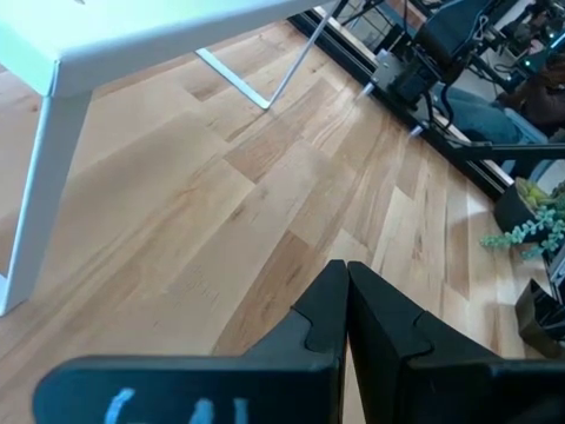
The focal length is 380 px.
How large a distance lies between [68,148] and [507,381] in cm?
13.1

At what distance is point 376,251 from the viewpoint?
1.234 ft

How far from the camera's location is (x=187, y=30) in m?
0.132

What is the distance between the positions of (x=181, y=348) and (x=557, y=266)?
62.9 cm

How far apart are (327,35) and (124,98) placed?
1.376 ft

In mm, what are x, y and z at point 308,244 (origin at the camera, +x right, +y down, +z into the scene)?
(24, 28, 331)

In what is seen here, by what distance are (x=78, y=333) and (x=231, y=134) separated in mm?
219

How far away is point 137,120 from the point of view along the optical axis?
312 mm

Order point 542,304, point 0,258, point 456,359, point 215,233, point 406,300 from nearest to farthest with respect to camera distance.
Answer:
point 456,359 < point 406,300 < point 0,258 < point 215,233 < point 542,304

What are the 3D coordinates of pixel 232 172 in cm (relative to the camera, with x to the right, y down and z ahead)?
(-4.2, -3.4, 33.5)

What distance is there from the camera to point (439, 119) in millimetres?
653

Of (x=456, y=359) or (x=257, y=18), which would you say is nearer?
(x=456, y=359)

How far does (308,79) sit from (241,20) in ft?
1.258

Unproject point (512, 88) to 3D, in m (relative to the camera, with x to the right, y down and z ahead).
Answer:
(1.043, -0.559, 1.634)

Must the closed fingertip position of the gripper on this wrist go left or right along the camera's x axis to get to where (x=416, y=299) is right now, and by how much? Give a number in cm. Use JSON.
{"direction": "right", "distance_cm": 11.1}

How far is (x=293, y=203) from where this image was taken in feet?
1.159

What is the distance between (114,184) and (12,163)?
0.055 m

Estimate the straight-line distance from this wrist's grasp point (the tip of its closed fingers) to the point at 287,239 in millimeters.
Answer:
213

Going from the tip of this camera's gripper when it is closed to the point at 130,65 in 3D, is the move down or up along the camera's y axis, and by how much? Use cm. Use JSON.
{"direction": "up", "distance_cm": 6.3}

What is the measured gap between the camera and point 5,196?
0.736 ft

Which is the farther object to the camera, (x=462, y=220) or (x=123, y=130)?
(x=462, y=220)

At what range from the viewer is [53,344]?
0.632 ft

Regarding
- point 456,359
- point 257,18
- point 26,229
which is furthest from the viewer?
point 257,18

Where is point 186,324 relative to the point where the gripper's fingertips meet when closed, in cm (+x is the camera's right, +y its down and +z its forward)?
(-7.7, 4.7, 12.5)

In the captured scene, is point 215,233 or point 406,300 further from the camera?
point 215,233

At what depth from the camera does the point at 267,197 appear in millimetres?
340

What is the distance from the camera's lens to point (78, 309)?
208mm
